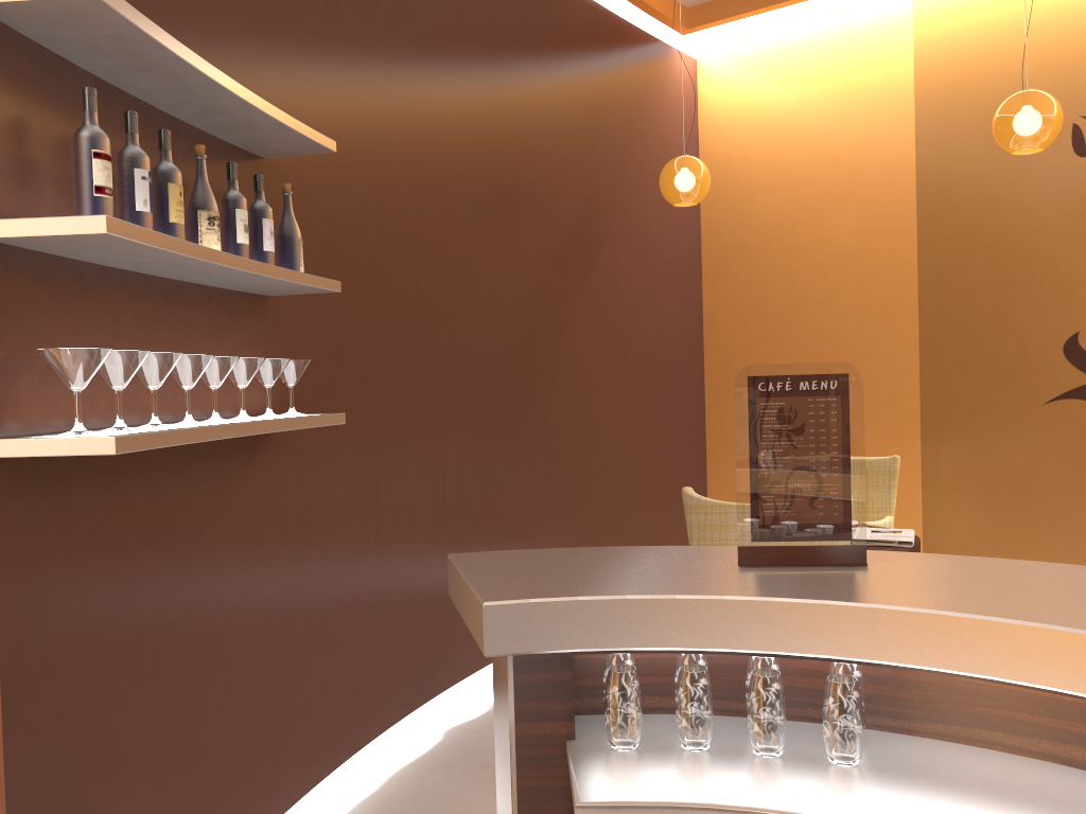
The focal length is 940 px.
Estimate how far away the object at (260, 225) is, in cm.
277.7
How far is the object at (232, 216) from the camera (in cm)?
262.1
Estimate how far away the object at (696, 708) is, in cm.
169.4
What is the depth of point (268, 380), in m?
2.75
